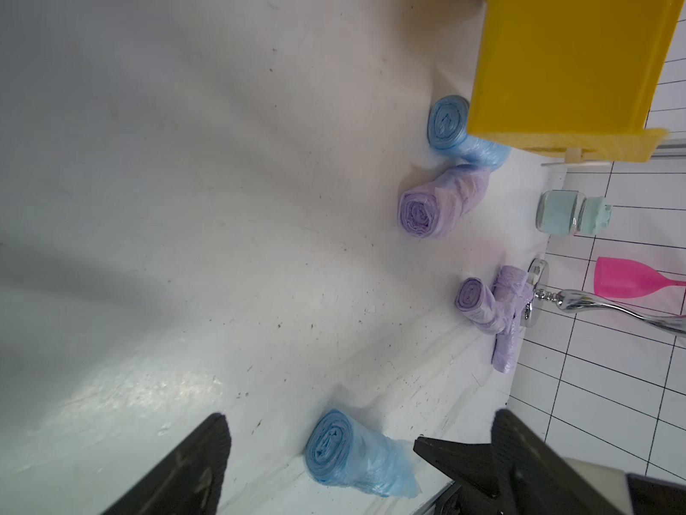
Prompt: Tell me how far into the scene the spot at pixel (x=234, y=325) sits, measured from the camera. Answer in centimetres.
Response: approx. 14.4 cm

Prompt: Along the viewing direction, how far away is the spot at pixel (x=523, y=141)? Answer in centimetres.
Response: approx. 13.9 cm

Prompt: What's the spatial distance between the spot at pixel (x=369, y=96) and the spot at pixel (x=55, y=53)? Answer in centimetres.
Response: approx. 14.3 cm

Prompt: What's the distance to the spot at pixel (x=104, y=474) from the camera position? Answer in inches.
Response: approx. 4.6 in

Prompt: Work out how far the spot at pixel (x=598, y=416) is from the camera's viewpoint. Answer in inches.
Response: approx. 23.8 in

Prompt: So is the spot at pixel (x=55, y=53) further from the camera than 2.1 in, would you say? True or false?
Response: true

